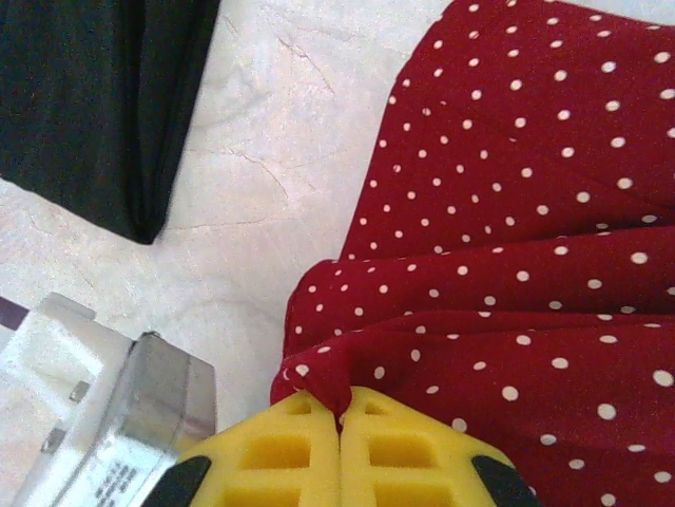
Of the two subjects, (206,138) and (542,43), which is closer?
(542,43)

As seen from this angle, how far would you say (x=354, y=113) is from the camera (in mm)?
193

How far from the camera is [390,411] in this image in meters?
0.078

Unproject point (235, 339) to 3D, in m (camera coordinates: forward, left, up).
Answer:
(0.234, 0.055, -0.048)

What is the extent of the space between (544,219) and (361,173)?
84 millimetres

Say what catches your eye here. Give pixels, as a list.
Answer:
- black skirt (95, 96)

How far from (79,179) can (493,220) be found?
27.7 centimetres

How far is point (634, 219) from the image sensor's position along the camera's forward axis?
0.398 feet

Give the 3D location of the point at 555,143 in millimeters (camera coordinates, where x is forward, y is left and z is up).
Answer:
(134, -72, 36)

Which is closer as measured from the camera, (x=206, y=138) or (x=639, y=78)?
(x=639, y=78)

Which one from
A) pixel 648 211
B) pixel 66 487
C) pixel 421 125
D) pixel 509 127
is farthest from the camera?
pixel 421 125

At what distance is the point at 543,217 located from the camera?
13.4 cm

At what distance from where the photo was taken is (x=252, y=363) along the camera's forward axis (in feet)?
0.745

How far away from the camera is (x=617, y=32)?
12.8 cm

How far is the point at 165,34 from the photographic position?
0.773 ft

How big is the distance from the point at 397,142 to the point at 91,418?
0.454 feet

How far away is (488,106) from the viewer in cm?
14.6

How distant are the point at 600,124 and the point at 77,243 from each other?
13.65 inches
